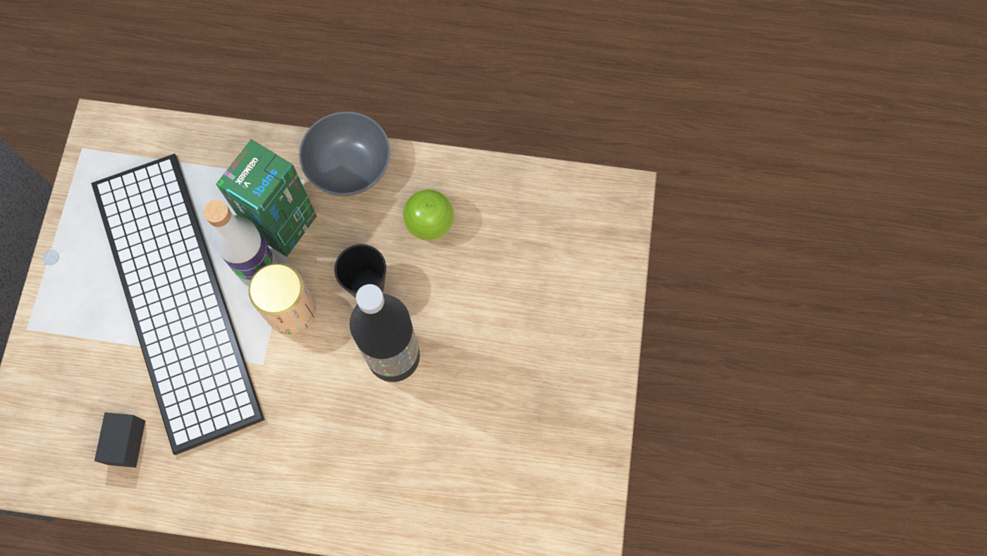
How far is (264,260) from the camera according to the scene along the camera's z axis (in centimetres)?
132.4

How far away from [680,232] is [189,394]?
1366 millimetres

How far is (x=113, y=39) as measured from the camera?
248.2 centimetres

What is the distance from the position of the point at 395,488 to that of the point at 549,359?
0.281m

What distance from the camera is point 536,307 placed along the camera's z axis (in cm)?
138.8

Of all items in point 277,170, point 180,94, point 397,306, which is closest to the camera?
point 397,306

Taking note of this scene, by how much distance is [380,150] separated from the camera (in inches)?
56.63

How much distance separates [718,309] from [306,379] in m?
1.228

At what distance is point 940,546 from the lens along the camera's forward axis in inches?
83.47

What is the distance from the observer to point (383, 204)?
143.4 centimetres

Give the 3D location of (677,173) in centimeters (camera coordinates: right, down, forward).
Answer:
(46.1, -26.0, 238.3)

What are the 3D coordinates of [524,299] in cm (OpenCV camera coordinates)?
(4.5, 3.1, 139.2)

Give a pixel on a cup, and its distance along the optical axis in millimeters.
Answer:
(360, 268), 1390 millimeters

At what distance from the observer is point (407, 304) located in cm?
138.8

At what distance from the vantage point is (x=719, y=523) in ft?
6.989

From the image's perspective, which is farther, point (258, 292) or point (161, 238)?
point (161, 238)

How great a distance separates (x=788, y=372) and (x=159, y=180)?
148.6 cm

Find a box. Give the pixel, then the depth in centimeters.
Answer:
[120,439], 127.6 centimeters

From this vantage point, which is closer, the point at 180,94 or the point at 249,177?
the point at 249,177
